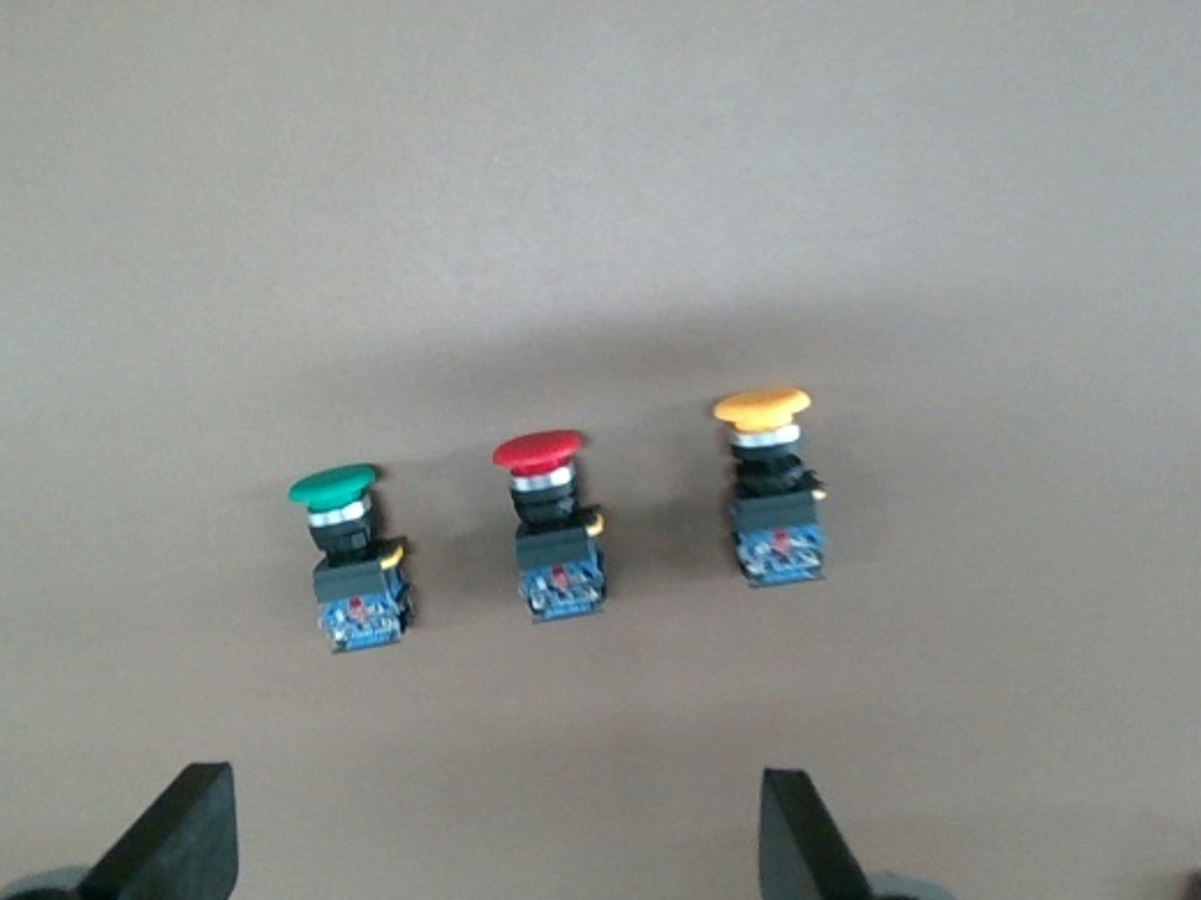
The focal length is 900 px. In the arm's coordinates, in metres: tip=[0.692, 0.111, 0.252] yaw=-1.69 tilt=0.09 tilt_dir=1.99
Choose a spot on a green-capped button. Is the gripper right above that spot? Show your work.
Green-capped button: pixel (325, 491)
Going straight down, the gripper lands at: (577, 517)
Offset right in the image ≈ -0.107 m
Offset up in the image ≈ 0.013 m
Image right, in the arm's axes = (cos(yaw), sin(yaw)) = (cos(-1.69), sin(-1.69)) = (-0.119, -0.993)
Image up, in the arm's axes = (-sin(yaw), cos(yaw)) = (0.993, -0.119)
Move = offset right × image right + offset up × image up = -0.107 × (-0.119, -0.993) + 0.013 × (0.993, -0.119) = (0.026, 0.105) m
Goal = tip + move = (0.692, 0.111) + (0.026, 0.105) = (0.718, 0.216) m
Length of the move = √(0.026² + 0.105²) = 0.108 m
Lined up (within 0.02 m)? 0.108 ≥ 0.02, so no
